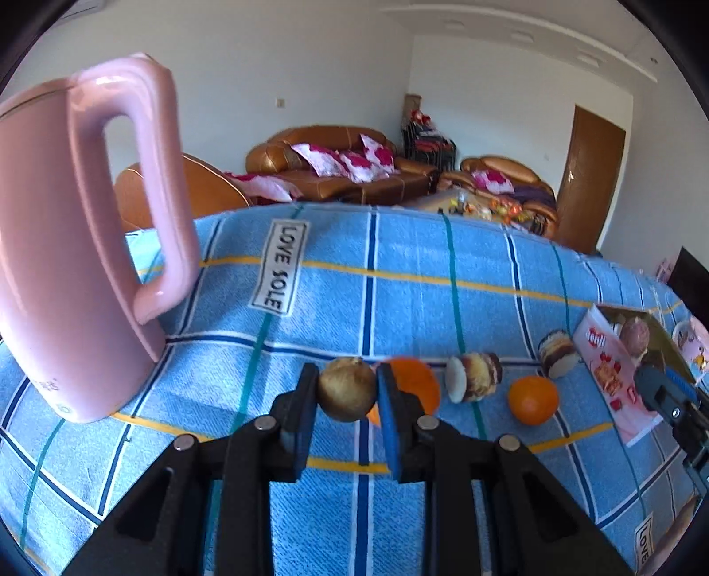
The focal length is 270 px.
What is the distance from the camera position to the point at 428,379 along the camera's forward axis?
0.147 m

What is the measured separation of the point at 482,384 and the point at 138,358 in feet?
0.779

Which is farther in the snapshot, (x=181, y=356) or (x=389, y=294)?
(x=389, y=294)

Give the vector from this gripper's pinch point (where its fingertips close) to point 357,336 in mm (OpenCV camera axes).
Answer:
(8, -9, 75)

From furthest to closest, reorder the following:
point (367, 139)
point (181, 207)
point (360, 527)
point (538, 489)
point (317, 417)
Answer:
1. point (367, 139)
2. point (317, 417)
3. point (181, 207)
4. point (360, 527)
5. point (538, 489)

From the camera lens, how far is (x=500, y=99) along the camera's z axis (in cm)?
261.6

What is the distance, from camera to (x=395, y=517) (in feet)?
0.350

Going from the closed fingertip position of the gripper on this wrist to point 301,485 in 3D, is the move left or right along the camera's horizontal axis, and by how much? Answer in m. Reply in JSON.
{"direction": "left", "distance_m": 0.023}

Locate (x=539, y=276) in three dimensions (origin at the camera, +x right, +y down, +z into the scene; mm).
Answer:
(217, -30, 248)

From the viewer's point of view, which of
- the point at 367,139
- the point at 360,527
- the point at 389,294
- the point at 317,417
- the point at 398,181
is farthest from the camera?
the point at 367,139

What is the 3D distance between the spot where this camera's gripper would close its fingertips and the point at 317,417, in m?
0.040

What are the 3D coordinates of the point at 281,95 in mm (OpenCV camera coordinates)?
(-608, -1919, 1920)

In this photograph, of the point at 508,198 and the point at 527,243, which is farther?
the point at 508,198

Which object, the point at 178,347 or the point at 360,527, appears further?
the point at 178,347

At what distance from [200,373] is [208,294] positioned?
0.256 feet

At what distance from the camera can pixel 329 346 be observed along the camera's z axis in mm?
199

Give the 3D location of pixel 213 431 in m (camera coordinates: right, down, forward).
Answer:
(-0.078, 0.076, 0.133)

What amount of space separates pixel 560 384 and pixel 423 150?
3801mm

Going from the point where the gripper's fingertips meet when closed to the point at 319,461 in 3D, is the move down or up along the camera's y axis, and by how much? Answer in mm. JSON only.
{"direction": "down", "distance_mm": 51}

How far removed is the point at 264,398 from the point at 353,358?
0.080m

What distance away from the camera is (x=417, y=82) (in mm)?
3141

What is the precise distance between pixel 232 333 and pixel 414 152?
3.893m

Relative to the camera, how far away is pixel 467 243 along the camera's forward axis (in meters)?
0.255

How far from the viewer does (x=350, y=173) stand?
2102 mm

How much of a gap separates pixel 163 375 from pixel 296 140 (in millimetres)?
2430

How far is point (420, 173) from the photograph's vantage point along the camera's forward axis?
9.351 feet

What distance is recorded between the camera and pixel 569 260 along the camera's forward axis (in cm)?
26.0
